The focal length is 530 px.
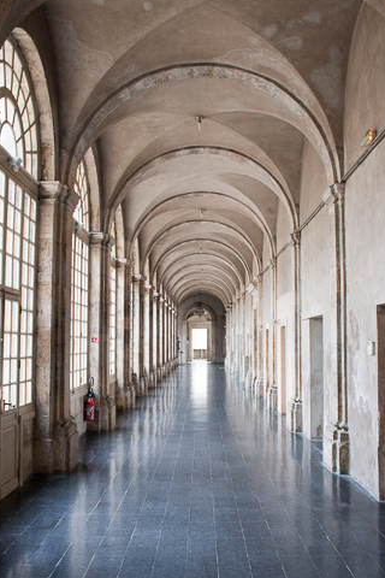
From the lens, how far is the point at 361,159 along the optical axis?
7501 mm

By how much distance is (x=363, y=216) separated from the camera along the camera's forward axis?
746 cm

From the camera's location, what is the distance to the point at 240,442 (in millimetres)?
10618

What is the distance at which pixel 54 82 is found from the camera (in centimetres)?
819

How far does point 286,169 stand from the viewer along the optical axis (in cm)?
1226

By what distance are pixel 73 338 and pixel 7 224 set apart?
434 centimetres

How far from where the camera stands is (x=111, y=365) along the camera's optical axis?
1494 centimetres

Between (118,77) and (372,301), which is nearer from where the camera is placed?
(372,301)

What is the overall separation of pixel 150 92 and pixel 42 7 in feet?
9.47

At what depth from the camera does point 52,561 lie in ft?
15.6

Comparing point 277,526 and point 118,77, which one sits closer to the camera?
point 277,526

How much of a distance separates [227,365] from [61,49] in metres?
33.2

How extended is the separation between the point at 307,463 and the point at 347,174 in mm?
4771

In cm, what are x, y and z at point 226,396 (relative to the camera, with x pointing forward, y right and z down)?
(1968, 128, 400)

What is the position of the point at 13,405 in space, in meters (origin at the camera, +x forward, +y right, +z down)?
(7.02, -2.36, 1.54)

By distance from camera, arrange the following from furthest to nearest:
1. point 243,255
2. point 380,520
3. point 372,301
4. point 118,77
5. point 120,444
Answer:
point 243,255 > point 120,444 > point 118,77 > point 372,301 > point 380,520

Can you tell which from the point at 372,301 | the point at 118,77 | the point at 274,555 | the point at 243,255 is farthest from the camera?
the point at 243,255

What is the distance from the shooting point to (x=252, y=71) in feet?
29.5

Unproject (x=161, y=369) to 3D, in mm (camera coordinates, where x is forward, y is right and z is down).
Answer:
(29705, -1722, 4488)

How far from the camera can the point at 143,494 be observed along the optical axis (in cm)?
690

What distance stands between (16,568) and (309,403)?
24.6 ft

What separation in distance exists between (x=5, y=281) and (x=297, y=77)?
18.1ft
